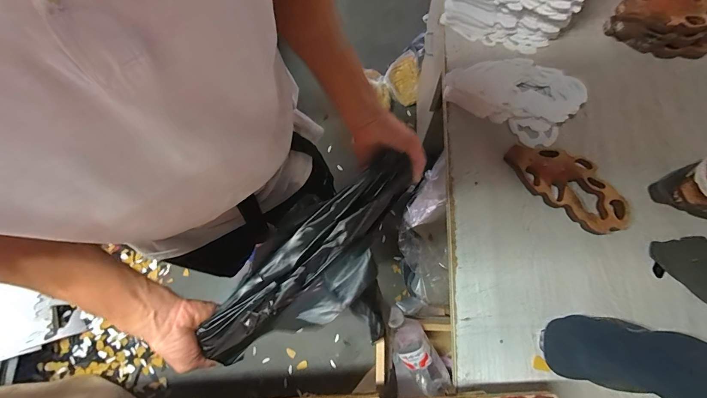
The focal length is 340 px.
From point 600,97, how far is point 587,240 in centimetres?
30.4

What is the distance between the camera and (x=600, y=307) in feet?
1.863

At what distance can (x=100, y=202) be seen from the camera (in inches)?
10.85

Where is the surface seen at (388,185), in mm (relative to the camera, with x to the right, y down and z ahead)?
(49, -19, 467)

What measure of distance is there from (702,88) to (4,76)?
3.356ft

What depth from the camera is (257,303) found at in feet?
1.486

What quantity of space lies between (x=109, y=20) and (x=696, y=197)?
80.7cm

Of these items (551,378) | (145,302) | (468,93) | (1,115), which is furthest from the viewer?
(468,93)

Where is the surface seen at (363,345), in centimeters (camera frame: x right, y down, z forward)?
(3.6, 54.4, 125.0)

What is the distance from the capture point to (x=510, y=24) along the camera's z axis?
68.2 centimetres

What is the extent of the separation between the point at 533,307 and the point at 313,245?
1.335 feet

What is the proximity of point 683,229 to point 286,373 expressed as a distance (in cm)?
123.9

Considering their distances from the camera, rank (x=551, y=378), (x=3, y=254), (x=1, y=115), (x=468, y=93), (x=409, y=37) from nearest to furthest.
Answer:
(x=1, y=115) → (x=3, y=254) → (x=551, y=378) → (x=468, y=93) → (x=409, y=37)

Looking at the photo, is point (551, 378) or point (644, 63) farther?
point (644, 63)

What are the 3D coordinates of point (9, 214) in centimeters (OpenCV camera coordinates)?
(-24.2, 1.1, 23.5)

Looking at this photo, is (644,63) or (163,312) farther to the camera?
(644,63)

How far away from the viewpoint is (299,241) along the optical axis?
1.466 feet

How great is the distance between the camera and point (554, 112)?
62.9cm

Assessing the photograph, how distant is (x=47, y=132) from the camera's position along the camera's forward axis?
0.204m

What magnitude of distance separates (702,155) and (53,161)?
91.9 cm

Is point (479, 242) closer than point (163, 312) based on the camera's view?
No

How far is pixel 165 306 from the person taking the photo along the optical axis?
424 millimetres

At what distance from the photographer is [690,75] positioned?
2.245ft
